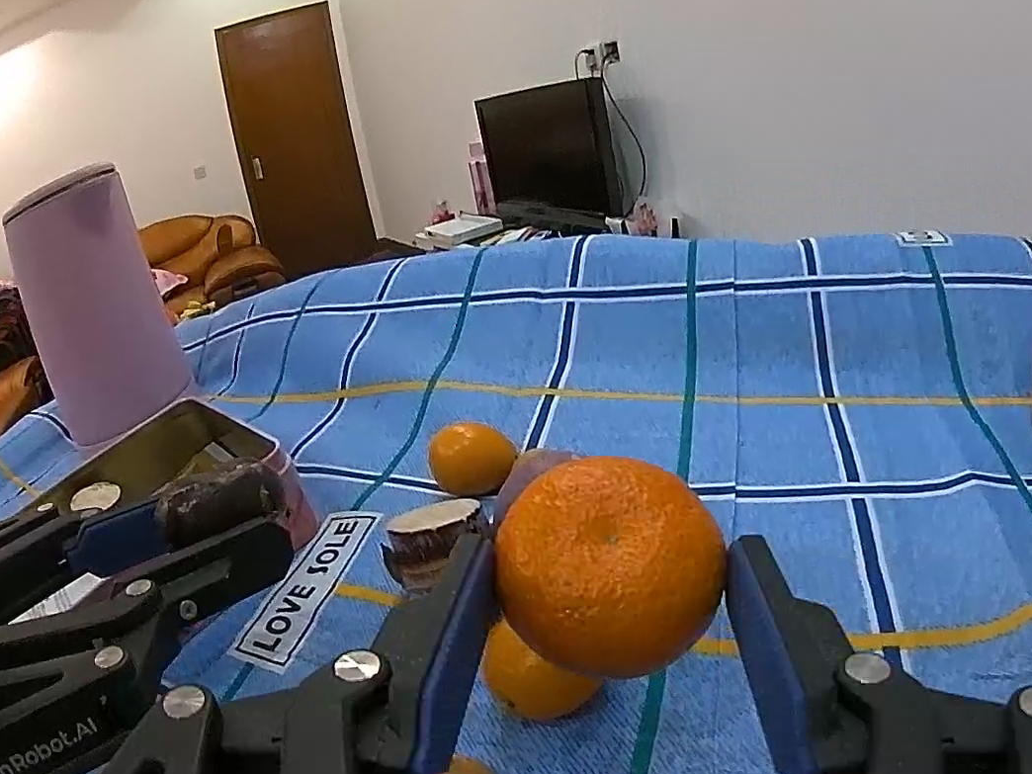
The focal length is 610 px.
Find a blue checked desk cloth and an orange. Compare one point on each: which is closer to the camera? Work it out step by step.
Blue checked desk cloth: pixel (838, 392), depth ≈ 31.3 cm
Orange: pixel (608, 549), depth ≈ 10.9 cm
Comparison: 10.9 < 31.3
Closer: orange
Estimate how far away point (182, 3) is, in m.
2.81
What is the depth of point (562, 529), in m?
0.11
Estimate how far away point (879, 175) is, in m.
1.20
